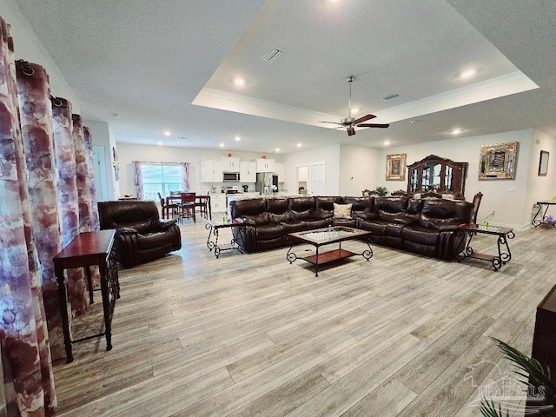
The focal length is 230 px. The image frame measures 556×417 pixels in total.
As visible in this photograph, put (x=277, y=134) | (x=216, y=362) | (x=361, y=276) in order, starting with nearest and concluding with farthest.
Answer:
(x=216, y=362)
(x=361, y=276)
(x=277, y=134)

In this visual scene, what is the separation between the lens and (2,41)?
1189 mm

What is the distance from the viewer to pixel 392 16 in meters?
2.41

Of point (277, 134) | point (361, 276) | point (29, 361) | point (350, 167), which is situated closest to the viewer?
point (29, 361)

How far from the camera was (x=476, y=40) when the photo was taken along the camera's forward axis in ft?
9.11

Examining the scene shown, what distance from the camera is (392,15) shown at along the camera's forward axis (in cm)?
240

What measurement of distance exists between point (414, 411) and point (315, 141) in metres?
7.35

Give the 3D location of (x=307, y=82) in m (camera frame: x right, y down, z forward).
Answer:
(0.50, -2.15, 3.94)

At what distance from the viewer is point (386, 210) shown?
5422 millimetres

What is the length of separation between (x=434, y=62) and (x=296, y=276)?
3619mm

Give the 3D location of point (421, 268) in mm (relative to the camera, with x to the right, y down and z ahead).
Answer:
(2221, 933, 3574)

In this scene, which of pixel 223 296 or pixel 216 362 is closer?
pixel 216 362

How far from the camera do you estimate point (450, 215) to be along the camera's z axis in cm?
443

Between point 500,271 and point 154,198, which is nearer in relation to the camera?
point 500,271

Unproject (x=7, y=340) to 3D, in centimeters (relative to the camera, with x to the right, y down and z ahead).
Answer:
(-143, 69, 122)

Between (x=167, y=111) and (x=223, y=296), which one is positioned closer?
(x=223, y=296)

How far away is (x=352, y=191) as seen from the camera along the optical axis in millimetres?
8945

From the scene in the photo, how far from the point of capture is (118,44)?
8.13ft

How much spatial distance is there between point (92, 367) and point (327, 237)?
3074 mm

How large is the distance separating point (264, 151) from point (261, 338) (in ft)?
30.7

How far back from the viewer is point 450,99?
4.40 metres

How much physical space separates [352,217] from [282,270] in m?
2.69

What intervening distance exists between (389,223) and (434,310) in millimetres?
2641
